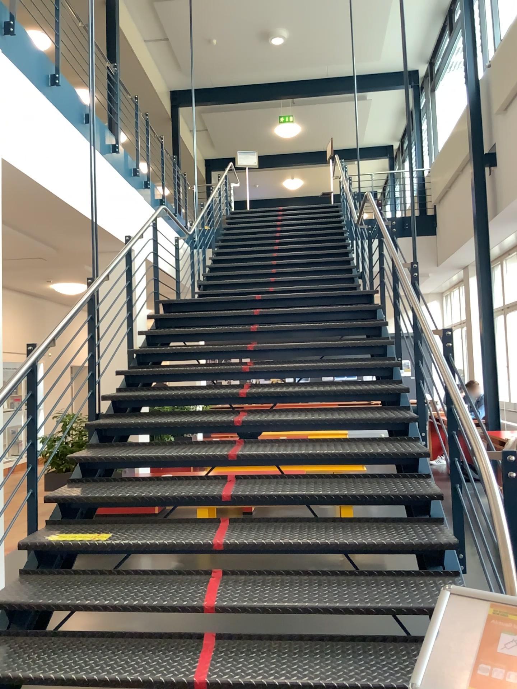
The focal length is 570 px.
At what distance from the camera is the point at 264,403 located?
4059mm

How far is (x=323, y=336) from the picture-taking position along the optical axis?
488 centimetres

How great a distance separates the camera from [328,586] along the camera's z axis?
2.49 meters

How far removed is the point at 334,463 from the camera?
11.1ft

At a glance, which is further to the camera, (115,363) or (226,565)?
(115,363)

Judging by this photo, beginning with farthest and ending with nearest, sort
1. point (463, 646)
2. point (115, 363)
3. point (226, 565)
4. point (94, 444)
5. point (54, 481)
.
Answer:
point (115, 363)
point (94, 444)
point (54, 481)
point (226, 565)
point (463, 646)

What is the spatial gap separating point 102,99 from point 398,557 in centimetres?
401

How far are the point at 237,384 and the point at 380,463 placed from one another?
134cm

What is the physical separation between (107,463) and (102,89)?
2988 millimetres

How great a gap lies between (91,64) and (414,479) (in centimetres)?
385

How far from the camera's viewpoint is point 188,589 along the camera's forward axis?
8.49 feet

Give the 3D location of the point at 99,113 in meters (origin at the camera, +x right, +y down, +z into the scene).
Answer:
(-1.27, -1.81, 4.63)

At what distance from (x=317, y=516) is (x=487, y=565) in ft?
2.87

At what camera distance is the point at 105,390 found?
14.2 ft

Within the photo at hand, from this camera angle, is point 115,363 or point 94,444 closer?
point 94,444

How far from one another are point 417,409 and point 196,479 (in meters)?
1.48

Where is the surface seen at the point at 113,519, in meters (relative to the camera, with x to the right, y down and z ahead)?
(-0.78, 0.98, 3.08)

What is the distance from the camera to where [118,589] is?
2.62 m

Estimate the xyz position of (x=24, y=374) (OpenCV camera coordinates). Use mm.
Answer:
(-1271, 202, 3125)

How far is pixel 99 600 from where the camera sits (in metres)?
2.55

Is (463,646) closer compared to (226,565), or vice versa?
(463,646)

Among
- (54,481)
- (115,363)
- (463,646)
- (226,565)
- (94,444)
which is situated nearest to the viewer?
(463,646)

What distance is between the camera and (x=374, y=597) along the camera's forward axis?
2.46m
